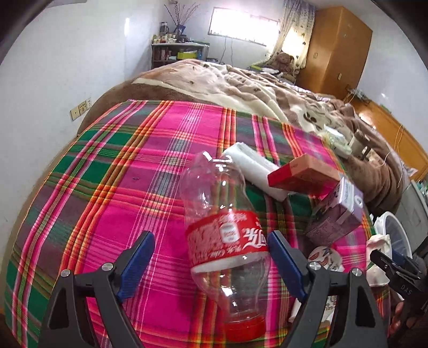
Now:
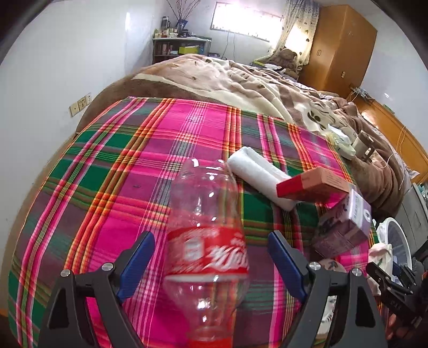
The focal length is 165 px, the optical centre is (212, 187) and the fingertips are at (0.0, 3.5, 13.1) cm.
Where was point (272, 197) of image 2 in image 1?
[264, 188]
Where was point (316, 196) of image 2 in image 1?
[308, 186]
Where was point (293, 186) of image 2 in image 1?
[282, 175]
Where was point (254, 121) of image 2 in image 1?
[249, 121]
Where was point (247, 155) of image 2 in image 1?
[240, 150]
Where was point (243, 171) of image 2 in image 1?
[237, 164]
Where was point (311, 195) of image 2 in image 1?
[301, 183]
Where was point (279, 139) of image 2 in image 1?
[273, 137]
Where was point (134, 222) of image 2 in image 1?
[133, 210]
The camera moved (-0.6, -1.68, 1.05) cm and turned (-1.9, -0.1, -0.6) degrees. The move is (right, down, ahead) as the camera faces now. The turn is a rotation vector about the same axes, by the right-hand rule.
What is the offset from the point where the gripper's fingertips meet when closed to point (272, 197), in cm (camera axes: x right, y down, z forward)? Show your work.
Same point in image 1: (264, 188)
Lens distortion: small
Without the rotation = (264, 188) rotated by (1.9, 0.1, 0.6) degrees = (264, 183)
Parallax in y = 183 - 197 = -14 px
Pixels from centre = 183 - 187 = -4 px
Depth = (focal length * move down - pixels from centre * move ahead) / parallax = (165 * (-1.68) - (-4) * 1.05) / (-14) = (-277.2 - (-4.2)) / (-14) = -273 / (-14) = 19.5 cm
Right of the camera ~ 7.5 cm
Down from the camera ~ 1.2 cm
From the fingertips = (right, down, depth) - fingertips = (7.5, 1.2, 19.5) - (0.0, 3.5, 13.1) = (7.5, -2.3, 6.4) cm
Between the fingers? no
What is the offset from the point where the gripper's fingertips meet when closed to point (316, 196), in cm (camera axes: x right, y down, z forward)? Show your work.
Same point in image 1: (308, 186)
Lens distortion: too large to triangulate
Depth ~ 15.5 cm
Right of the camera ~ 11.5 cm
Down from the camera ~ 0.9 cm
From the fingertips = (right, down, depth) - fingertips = (11.5, 0.9, 15.5) - (0.0, 3.5, 13.1) = (11.5, -2.6, 2.4) cm
Between the fingers? no
